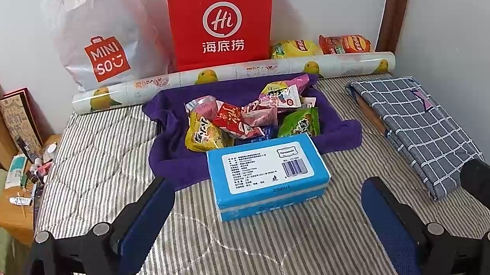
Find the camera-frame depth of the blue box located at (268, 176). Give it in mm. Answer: Approximately 306 millimetres.
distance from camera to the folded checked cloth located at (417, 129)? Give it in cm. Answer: Approximately 44.3 centimetres.
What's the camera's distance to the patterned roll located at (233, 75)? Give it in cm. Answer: Approximately 51.9 centimetres.
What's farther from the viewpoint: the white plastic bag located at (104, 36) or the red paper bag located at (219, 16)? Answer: The red paper bag.
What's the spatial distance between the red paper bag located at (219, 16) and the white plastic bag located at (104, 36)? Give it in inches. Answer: Approximately 9.9 inches.
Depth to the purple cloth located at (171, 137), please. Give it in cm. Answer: Approximately 39.9 centimetres.
